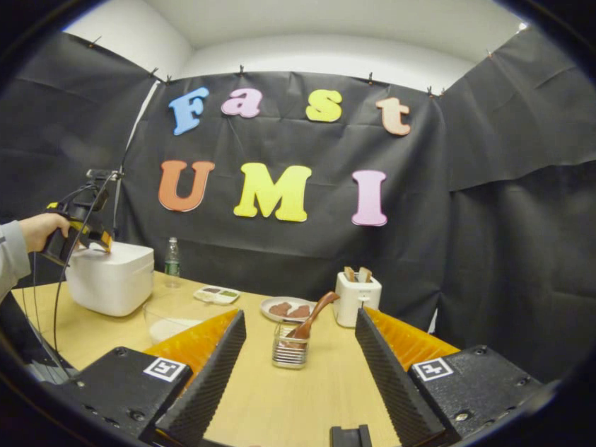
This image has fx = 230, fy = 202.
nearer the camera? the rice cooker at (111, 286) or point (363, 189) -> rice cooker at (111, 286)
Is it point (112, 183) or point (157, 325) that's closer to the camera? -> point (157, 325)
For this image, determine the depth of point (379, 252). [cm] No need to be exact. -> 97
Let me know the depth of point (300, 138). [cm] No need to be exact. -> 108
